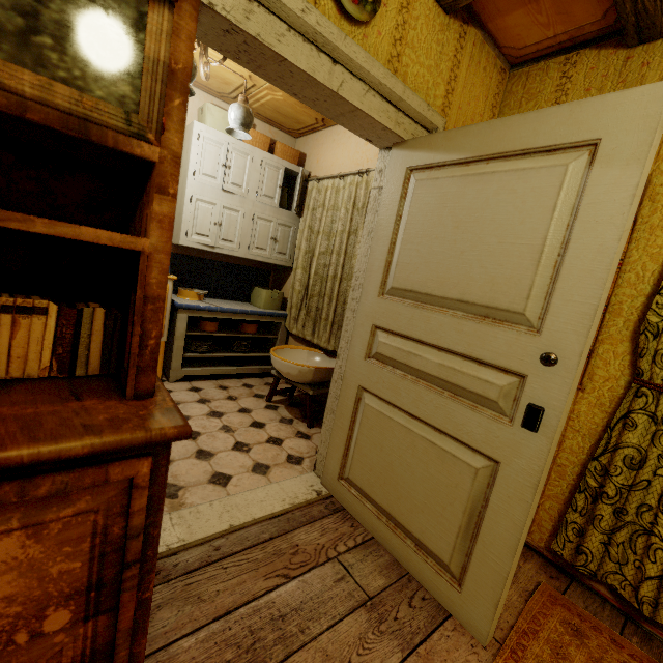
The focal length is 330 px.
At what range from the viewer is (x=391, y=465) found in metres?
1.73

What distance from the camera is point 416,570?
5.19 feet

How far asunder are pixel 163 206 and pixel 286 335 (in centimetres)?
329

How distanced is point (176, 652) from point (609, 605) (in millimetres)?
2057

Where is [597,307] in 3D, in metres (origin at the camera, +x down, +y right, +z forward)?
(-0.08, 0.89, 1.11)

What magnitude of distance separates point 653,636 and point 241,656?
1.91 m

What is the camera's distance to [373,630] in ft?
4.40

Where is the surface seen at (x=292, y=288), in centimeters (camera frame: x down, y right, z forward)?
(-50, -45, 386)

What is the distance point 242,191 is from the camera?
3430 millimetres

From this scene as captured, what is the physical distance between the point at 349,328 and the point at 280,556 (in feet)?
4.09

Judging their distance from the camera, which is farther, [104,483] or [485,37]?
[485,37]

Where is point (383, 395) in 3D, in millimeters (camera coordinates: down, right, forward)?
(343, 282, 1785)

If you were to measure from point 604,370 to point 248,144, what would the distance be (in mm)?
3488

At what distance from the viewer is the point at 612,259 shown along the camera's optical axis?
108 centimetres

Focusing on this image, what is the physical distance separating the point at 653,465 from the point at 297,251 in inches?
131

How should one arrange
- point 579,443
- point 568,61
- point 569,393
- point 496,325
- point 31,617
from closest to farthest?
point 31,617
point 569,393
point 496,325
point 579,443
point 568,61

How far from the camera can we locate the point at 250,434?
2645mm

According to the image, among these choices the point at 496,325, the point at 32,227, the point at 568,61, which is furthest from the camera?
the point at 568,61

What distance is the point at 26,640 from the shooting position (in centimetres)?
69

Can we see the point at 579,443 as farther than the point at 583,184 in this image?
Yes

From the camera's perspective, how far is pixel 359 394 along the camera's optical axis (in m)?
1.94

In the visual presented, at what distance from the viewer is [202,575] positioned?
143cm

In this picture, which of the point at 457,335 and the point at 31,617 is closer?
the point at 31,617
